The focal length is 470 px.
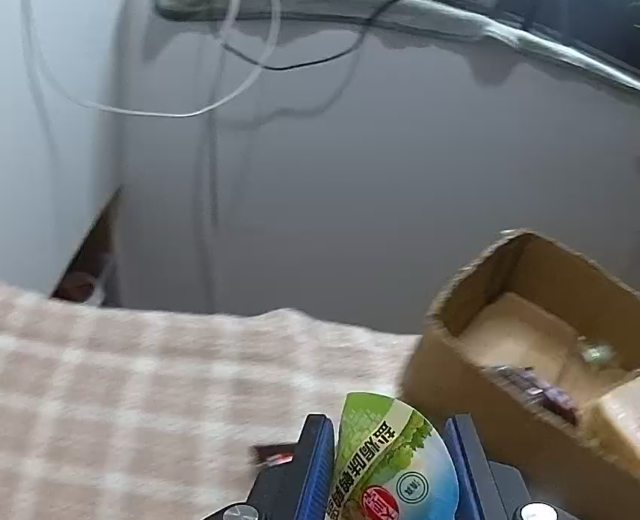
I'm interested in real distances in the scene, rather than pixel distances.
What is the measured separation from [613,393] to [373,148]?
481 millimetres

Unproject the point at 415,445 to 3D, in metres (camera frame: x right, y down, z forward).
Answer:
(0.021, 0.041, 0.096)

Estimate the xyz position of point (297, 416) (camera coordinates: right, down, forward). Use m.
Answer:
(-0.014, 0.085, 0.245)

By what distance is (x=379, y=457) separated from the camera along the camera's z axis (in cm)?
9.6

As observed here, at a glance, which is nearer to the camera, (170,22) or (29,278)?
(29,278)

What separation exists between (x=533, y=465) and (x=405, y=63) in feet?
1.698

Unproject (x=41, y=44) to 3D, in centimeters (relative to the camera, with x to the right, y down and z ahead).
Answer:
(-26.4, -20.3, 34.3)

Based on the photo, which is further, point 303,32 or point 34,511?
point 303,32

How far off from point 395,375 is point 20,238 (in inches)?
14.41

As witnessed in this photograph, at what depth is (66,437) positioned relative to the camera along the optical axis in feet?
0.684

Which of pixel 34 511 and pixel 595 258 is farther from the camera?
pixel 595 258

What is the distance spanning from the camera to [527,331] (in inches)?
12.89

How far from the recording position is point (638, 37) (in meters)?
0.602

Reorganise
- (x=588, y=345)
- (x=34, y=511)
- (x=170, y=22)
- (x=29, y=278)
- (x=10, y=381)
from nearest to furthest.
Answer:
(x=34, y=511) → (x=10, y=381) → (x=588, y=345) → (x=29, y=278) → (x=170, y=22)

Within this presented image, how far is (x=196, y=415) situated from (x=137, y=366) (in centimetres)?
4.9

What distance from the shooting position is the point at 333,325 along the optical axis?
1.038ft

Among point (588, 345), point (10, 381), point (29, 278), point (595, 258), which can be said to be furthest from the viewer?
point (595, 258)

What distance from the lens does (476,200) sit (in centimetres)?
69.0

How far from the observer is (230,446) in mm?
225

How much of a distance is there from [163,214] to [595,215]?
2.348 ft

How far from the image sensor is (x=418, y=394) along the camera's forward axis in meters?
0.257

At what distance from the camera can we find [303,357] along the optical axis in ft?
0.919

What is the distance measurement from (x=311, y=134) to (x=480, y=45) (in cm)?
26.2
